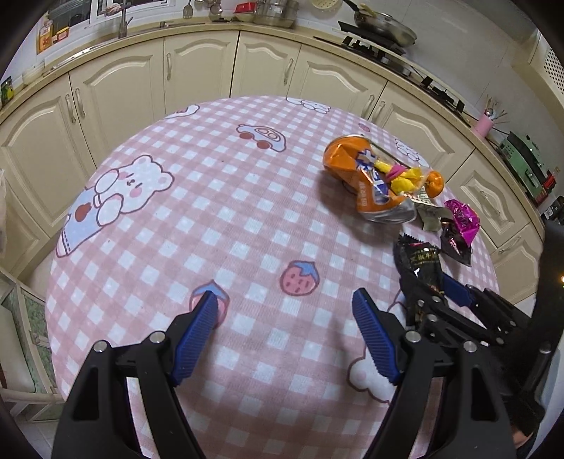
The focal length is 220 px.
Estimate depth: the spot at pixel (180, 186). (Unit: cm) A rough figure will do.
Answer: It's roughly 17 centimetres from the lens.
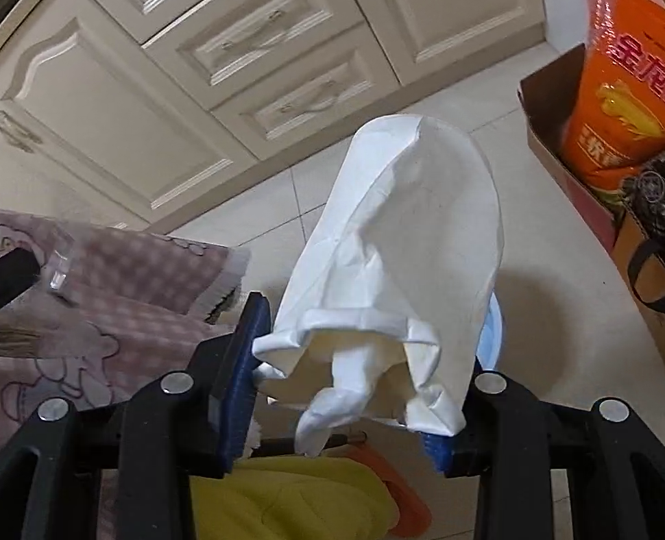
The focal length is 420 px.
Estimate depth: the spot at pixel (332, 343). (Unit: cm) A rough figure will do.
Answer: It's roughly 8 centimetres from the lens.
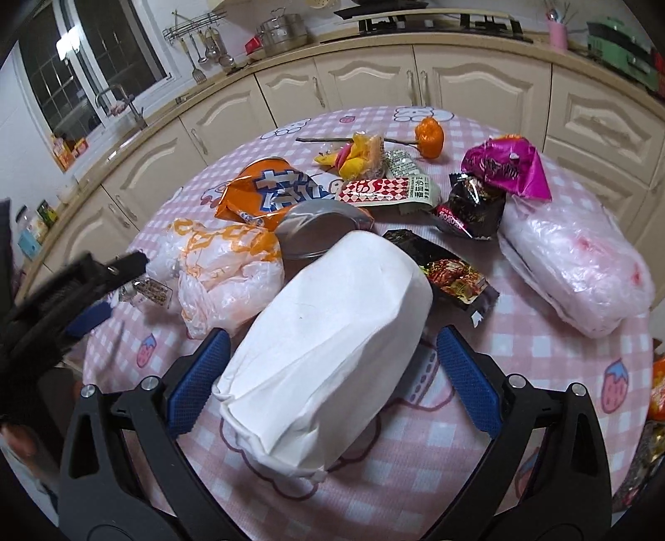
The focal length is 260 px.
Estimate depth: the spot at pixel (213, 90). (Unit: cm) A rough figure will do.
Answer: It's roughly 87 centimetres from the lens.
